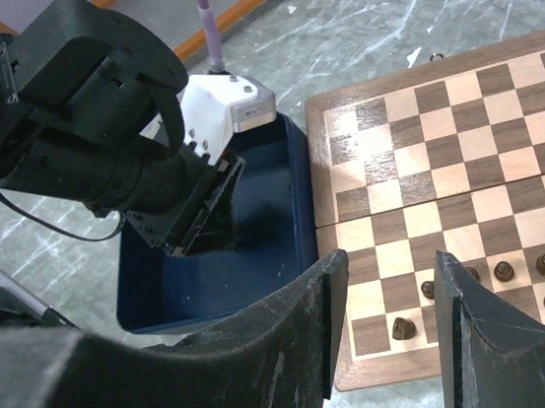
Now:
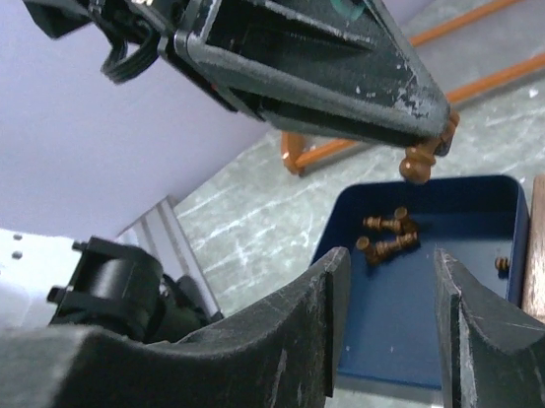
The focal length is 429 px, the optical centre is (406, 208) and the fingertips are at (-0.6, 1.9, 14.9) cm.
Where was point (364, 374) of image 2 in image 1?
[210, 316]
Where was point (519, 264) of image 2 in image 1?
[303, 185]
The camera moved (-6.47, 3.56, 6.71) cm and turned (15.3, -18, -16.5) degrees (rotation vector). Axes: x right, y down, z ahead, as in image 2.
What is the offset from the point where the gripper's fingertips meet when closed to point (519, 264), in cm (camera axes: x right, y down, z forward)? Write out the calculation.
In image 1: (303, 185)
Lens distortion: small
With the camera's turn undone = (303, 185) rotated by (-15.3, 18, 16.5) degrees = (432, 291)
Parallax in x = 432 - 519 = -87 px
Pixels from centre = 432 - 406 = 26 px
Depth = (focal length * move right - pixels from centre * move ahead) / parallax = (429 * (-6.47) - 26 * 6.71) / (-87) = (-2775.63 - 174.46) / (-87) = -2950.09 / (-87) = 33.9 cm
Right of the camera = (x - centre x) * depth / focal length = (519 - 406) * 33.9 / 429 = 8.9 cm
Down from the camera = (y - centre y) * depth / focal length = (264 - 208) * 33.9 / 429 = 4.4 cm
From the fingertips = (right, down, depth) - fingertips = (8.9, 4.4, 33.9) - (-0.6, 1.9, 14.9) = (9.5, 2.5, 19.0) cm
Would closing now pinch that exact spot? no
